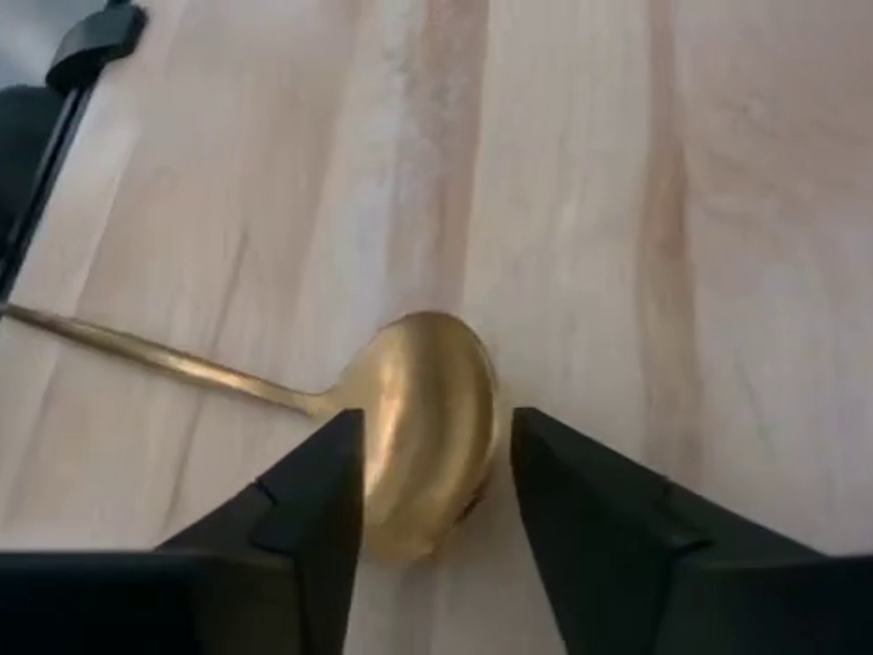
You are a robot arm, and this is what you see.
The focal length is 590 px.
Laterally, the long-handled gold metal spoon at <415, 433> lies away from the gripper tips by 0.4 cm to the left.
